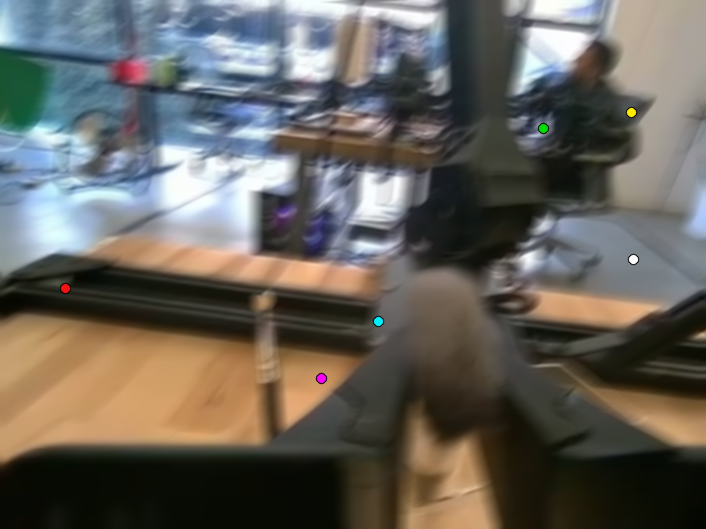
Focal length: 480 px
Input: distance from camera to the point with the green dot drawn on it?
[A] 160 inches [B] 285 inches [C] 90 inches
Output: C
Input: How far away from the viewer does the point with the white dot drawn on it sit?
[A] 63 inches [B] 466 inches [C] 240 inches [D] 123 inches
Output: D
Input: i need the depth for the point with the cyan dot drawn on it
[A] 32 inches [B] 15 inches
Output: B
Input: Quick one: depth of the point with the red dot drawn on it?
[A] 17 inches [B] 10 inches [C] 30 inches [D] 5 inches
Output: A
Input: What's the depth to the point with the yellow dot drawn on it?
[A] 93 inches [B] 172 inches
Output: A
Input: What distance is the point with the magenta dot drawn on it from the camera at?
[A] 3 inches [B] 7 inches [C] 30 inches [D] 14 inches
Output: D
